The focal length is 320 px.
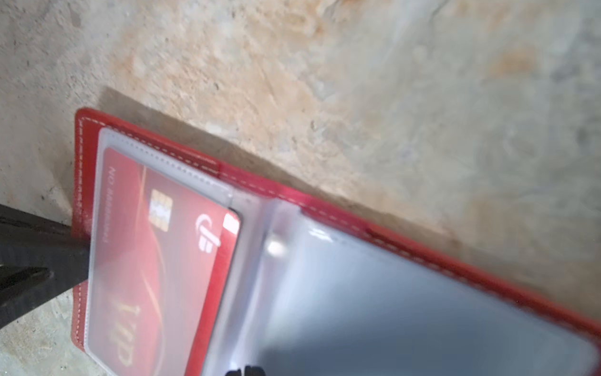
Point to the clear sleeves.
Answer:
(420, 331)

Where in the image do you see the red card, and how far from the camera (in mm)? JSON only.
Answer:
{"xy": [158, 273], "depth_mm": 103}

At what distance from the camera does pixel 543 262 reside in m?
0.077

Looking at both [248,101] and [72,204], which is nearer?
[248,101]

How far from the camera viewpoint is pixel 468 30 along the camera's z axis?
7.5cm

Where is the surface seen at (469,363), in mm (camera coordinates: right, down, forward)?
(38, 38, 81)

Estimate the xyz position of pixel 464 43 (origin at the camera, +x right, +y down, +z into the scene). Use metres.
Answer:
(0.033, -0.028, 0.076)

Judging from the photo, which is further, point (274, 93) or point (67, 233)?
point (67, 233)

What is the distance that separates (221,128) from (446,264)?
0.069m

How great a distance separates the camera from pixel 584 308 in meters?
0.076

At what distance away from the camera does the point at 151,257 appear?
103 mm

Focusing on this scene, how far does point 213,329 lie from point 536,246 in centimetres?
8.6

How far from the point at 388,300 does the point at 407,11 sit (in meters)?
0.063

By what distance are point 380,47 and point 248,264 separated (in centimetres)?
6.3

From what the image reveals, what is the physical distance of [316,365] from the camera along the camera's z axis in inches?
3.65

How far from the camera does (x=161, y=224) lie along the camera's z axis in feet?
0.327

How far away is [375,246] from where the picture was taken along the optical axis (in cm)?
8.4

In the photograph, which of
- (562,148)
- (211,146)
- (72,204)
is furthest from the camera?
(72,204)

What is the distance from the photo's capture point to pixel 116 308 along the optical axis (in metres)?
0.113
